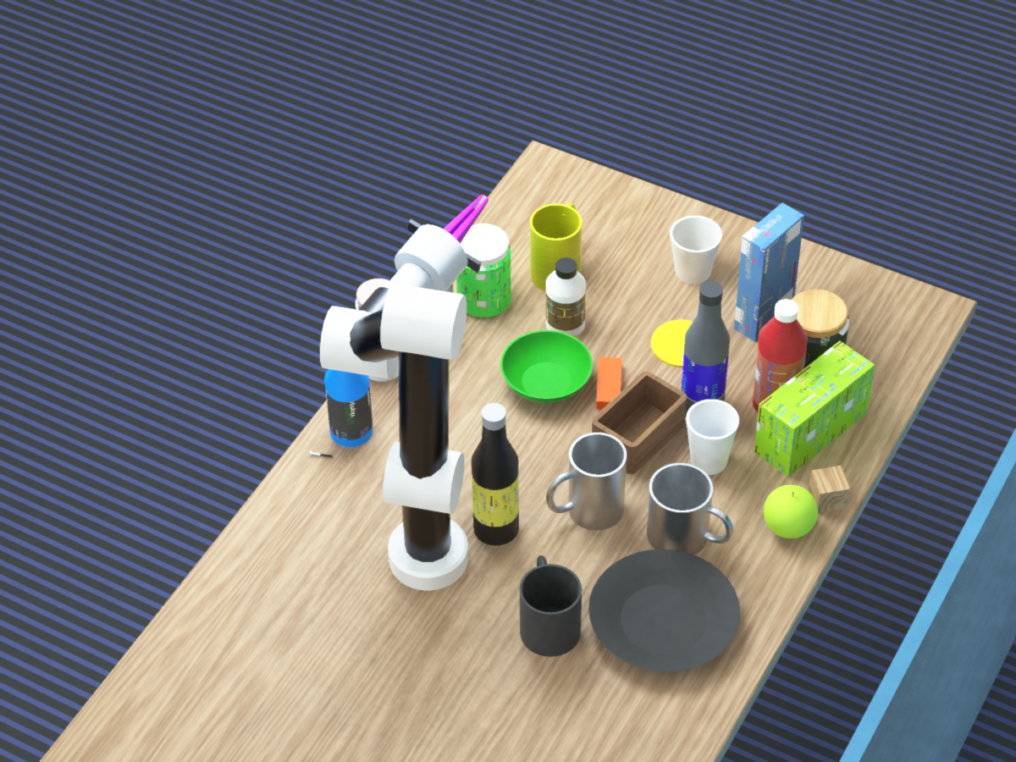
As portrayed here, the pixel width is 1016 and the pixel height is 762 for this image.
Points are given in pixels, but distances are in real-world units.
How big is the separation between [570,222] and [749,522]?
0.540 meters

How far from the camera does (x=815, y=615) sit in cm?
384.8

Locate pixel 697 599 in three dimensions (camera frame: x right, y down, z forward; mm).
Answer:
(241, 278, 2967)

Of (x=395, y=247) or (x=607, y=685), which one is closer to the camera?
(x=607, y=685)

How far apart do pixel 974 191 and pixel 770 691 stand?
125.4cm

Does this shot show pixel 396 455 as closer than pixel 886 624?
Yes

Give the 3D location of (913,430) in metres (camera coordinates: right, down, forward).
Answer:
(0.716, 0.088, 4.112)

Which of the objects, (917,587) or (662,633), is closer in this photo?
(662,633)

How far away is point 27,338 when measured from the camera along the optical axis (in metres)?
4.281

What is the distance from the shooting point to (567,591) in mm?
2924

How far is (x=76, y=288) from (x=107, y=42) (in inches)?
27.94

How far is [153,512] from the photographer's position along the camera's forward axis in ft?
13.142

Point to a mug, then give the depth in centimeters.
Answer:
[682, 510], 306.3 centimeters

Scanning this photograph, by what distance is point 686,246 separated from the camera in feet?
11.014

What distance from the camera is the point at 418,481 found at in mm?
2853

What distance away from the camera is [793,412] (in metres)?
3.048

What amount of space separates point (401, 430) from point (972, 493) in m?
1.520

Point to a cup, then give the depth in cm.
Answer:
[694,247], 336.1 cm

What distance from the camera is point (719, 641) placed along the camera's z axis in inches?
114.43
